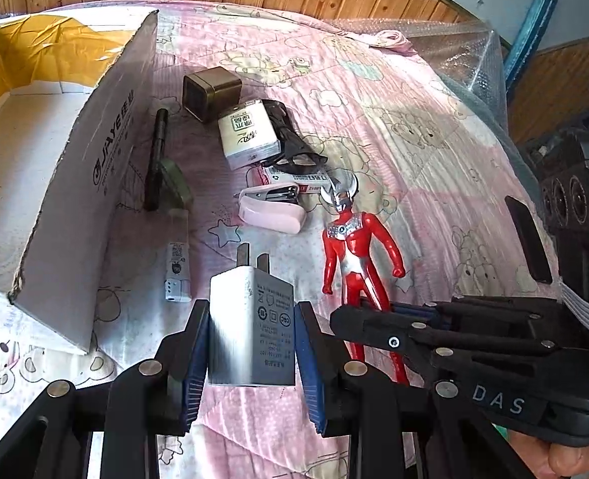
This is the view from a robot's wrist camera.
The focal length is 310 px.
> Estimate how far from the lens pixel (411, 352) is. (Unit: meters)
0.118
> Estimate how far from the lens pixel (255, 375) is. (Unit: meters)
0.093
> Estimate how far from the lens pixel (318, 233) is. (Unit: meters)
0.292
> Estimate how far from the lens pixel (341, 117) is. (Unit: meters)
0.419
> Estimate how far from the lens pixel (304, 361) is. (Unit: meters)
0.094
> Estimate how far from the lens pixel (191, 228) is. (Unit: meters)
0.254
